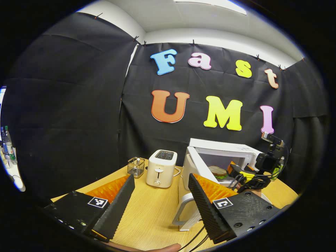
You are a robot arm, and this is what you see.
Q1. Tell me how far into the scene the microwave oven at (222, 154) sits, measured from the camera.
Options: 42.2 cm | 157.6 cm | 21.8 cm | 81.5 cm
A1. 42.2 cm

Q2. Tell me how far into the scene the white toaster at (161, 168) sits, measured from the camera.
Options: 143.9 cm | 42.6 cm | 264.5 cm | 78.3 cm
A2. 42.6 cm

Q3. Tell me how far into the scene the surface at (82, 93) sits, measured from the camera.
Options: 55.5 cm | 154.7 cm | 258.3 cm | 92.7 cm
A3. 55.5 cm

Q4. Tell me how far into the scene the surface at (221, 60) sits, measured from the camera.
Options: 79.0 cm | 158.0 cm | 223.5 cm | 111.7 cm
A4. 79.0 cm

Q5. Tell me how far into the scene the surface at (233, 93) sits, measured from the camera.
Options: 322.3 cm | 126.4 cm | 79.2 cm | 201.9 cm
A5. 79.2 cm

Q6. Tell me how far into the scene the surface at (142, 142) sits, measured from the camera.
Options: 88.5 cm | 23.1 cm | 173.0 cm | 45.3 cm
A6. 88.5 cm

